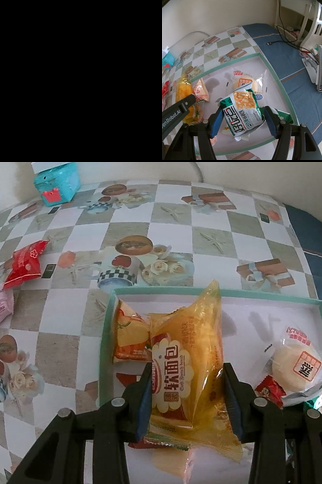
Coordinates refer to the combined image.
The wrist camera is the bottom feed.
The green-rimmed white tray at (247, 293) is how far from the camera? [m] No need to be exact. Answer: 0.19 m
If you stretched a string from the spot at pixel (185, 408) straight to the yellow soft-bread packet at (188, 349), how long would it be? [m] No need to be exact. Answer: 0.03 m
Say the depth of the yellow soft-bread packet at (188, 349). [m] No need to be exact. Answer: 0.10 m
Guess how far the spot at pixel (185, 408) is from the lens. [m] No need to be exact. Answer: 0.09 m
